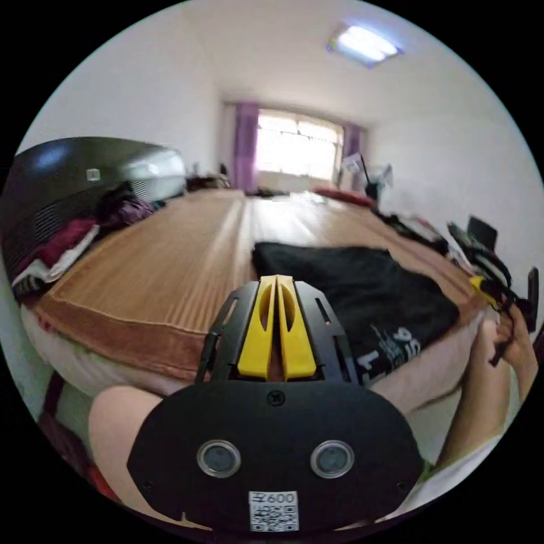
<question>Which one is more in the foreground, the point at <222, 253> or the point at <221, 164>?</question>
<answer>point at <222, 253></answer>
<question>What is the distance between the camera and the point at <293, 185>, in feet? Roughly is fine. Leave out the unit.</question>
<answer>23</answer>
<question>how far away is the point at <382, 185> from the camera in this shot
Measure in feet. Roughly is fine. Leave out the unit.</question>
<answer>15</answer>
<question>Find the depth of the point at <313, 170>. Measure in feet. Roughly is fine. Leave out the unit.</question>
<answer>22</answer>
